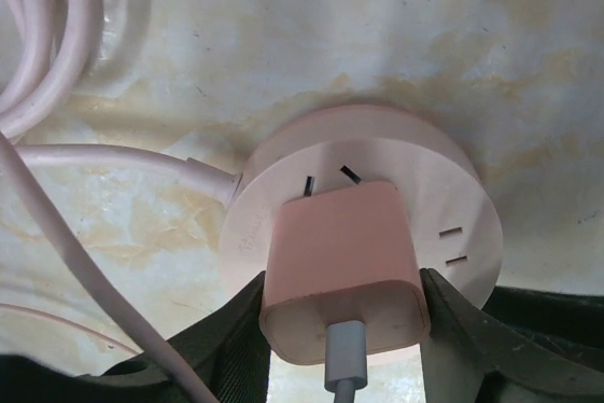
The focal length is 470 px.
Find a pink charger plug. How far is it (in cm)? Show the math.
Location: (343, 278)
Edges: (264, 290), (414, 258)
Span in pixels = √((414 - 264)² + (290 - 258)²) = 153 px
Physical span ≈ 4.0 cm
Depth = focal length × physical span / span in pixels = 470 × 4.0 / 153 = 12.3 cm
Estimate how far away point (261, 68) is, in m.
0.163
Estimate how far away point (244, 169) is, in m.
0.163
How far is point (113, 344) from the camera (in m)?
0.211
